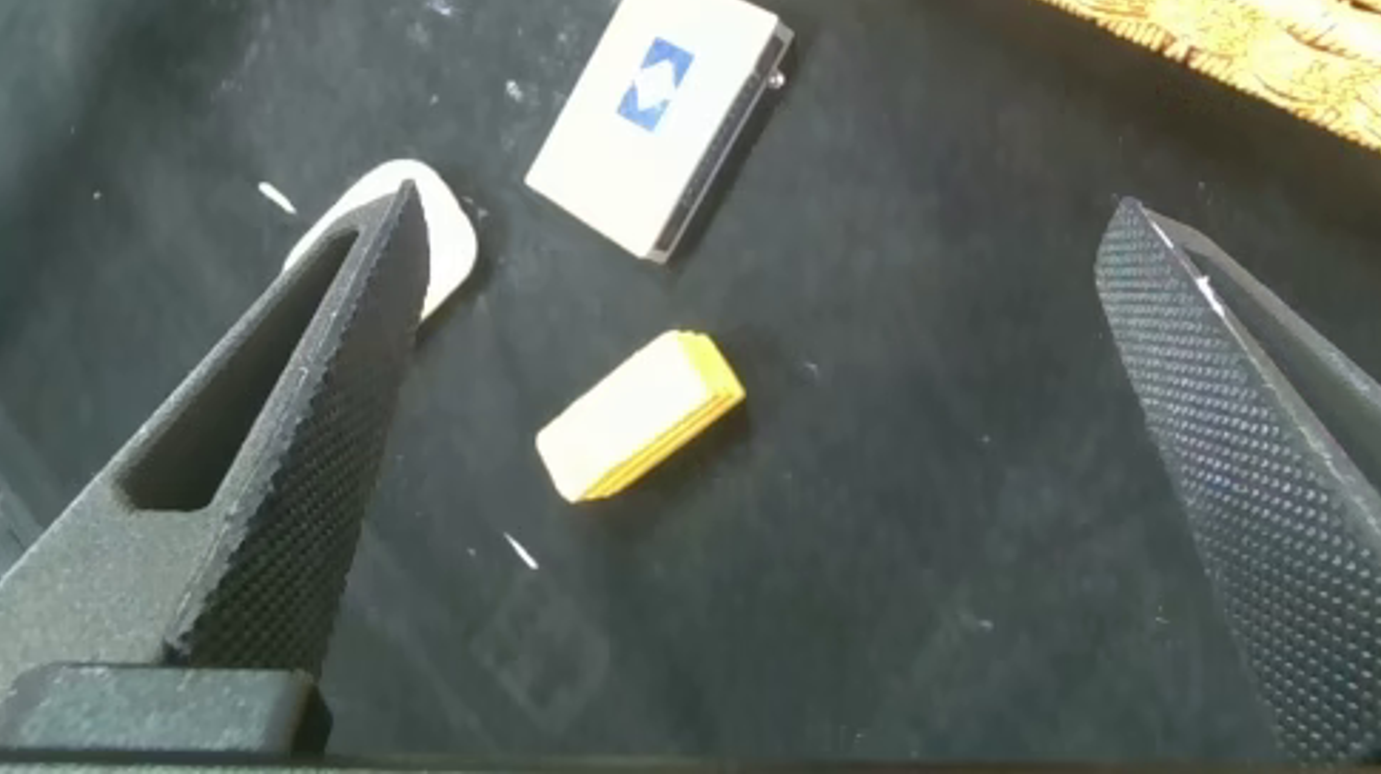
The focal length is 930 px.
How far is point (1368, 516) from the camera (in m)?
0.079
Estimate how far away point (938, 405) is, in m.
0.298
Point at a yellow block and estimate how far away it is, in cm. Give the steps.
Position in the image: (639, 416)
Endpoints: (552, 480), (721, 353)
Span in the image = sqrt((721 - 552)**2 + (480 - 353)**2) = 211 px
Real span ~ 7.2 cm
Depth = focal length * real span / span in the image = 930 * 7.2 / 211 = 31.7 cm
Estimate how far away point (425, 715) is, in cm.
36.2
